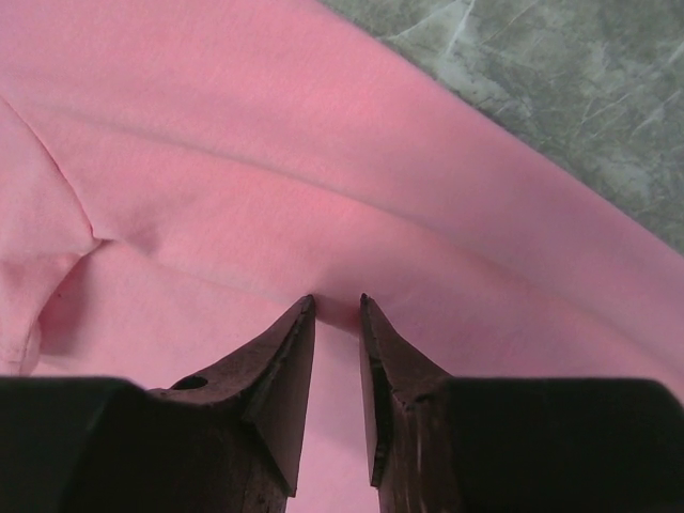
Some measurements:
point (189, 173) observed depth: 14.1 centimeters
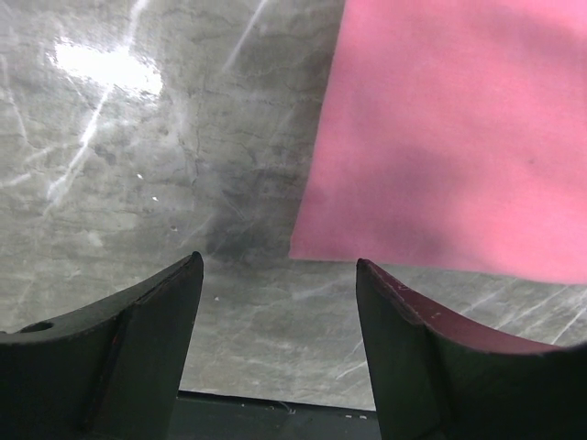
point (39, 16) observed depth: 10.8 centimeters
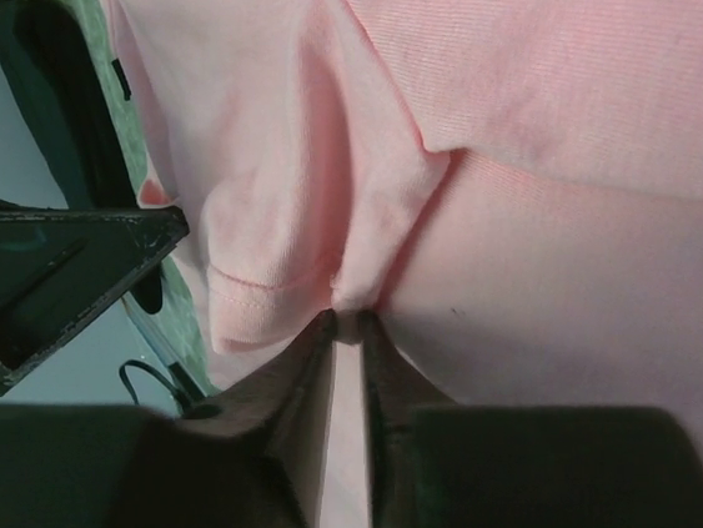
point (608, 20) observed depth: 6.2 centimeters
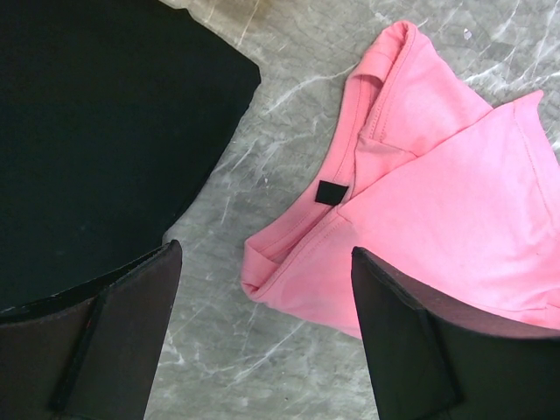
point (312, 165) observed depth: 24.2 centimeters
